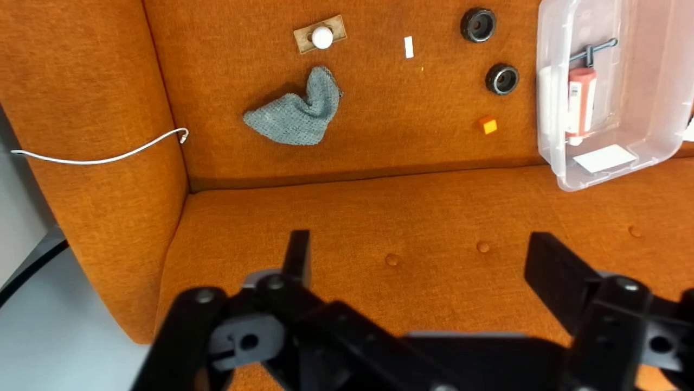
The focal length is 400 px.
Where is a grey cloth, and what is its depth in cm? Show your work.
Pixel: (304, 111)
Edge pixels: (267, 137), (339, 89)
Size in the image = √((339 − 267)² + (137 − 89)²) = 87 px
True size ≈ 16.3 cm
Depth = focal length × true size ÷ size in the image = 400 × 16.3 ÷ 87 = 74.9 cm
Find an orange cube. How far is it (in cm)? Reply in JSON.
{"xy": [489, 125], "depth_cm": 85.8}
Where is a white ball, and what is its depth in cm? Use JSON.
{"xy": [322, 37], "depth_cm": 70.7}
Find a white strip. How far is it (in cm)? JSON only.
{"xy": [408, 47], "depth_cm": 76.0}
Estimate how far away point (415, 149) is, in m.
0.866
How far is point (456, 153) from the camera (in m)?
0.889
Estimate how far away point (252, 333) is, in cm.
11.3
